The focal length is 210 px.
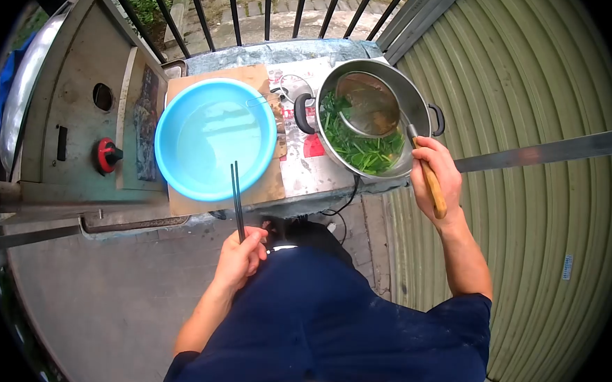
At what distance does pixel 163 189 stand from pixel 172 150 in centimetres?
12.3

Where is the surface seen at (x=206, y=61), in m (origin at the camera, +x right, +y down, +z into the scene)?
(-0.382, -0.489, 0.636)

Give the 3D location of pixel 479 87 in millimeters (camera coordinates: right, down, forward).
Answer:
(671, -393, 545)

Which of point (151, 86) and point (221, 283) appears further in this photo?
point (151, 86)

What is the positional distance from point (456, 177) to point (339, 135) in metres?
0.358

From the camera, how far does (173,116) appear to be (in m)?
0.498

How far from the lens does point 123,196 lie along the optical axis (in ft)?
1.132

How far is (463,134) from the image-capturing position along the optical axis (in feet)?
2.328

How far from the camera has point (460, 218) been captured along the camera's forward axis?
312 mm

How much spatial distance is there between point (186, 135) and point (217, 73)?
0.250 meters

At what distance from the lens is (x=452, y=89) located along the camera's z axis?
68.9 cm

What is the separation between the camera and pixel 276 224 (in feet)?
4.682

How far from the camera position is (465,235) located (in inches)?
11.83

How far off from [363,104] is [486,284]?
0.578 meters

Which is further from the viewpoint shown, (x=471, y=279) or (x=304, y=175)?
(x=304, y=175)

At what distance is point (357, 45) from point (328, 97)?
0.389 metres

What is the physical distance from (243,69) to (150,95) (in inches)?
12.96

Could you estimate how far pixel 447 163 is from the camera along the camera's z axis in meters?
0.275

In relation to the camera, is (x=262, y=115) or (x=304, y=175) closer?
(x=262, y=115)

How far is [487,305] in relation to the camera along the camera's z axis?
25.3 centimetres

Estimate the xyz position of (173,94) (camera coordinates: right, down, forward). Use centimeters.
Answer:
(-46.2, -33.1, 58.4)
